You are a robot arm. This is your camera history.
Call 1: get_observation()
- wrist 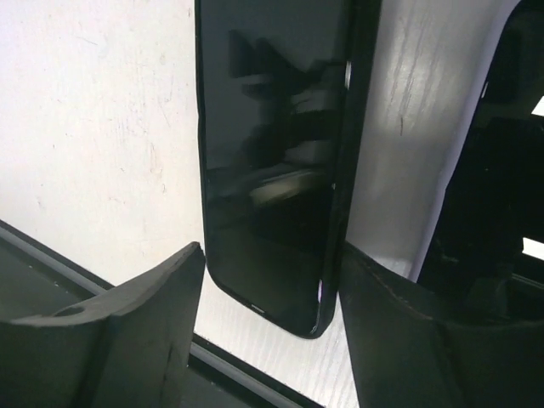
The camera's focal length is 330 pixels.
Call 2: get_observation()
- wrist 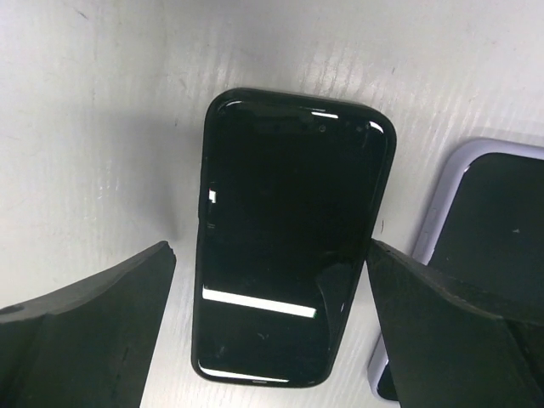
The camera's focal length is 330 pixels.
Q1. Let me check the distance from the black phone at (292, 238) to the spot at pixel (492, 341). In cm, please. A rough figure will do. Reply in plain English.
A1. approx 9 centimetres

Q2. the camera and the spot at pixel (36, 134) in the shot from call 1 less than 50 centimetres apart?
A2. yes

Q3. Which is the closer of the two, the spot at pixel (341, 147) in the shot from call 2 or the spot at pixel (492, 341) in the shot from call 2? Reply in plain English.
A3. The spot at pixel (492, 341) in the shot from call 2 sits closer.

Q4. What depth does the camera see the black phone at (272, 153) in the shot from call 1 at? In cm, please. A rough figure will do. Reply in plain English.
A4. The depth is 13 centimetres.

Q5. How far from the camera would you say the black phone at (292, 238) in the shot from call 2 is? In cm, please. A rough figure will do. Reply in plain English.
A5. About 15 centimetres from the camera.

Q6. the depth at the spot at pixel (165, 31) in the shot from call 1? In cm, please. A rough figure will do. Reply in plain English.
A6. Roughly 15 centimetres from the viewpoint.

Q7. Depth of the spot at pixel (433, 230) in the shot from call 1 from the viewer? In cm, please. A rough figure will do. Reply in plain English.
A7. 12 centimetres or so.

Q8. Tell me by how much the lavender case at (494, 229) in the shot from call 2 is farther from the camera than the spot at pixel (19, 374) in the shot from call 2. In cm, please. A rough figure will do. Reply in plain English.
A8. The lavender case at (494, 229) in the shot from call 2 is farther by 8 centimetres.

